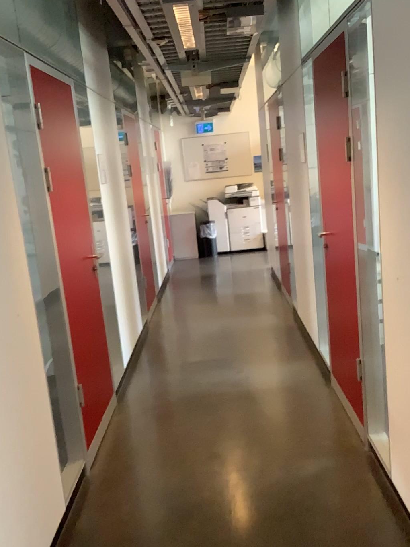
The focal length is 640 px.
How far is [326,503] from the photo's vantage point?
9.45 feet

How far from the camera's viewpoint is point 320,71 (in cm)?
386

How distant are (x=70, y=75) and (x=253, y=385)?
95.1 inches

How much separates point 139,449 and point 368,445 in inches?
50.7

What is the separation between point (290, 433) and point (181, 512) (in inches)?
37.5

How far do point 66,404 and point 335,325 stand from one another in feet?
5.10

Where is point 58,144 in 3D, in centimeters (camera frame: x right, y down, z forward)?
(-80, -70, 354)

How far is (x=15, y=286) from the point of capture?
99.9 inches

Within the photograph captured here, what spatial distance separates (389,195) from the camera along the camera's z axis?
2488 millimetres

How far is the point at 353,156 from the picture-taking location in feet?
10.3

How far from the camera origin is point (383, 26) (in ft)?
7.99

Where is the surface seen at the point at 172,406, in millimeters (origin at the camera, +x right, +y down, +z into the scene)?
(-217, 890, 4275)

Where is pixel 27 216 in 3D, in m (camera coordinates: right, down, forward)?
(-0.81, -0.26, 2.95)

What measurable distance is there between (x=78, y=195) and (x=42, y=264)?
99 centimetres

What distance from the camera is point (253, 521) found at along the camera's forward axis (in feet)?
9.23

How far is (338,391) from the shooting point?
402 centimetres

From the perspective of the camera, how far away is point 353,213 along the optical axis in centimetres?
323

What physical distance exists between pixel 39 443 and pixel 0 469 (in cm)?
47
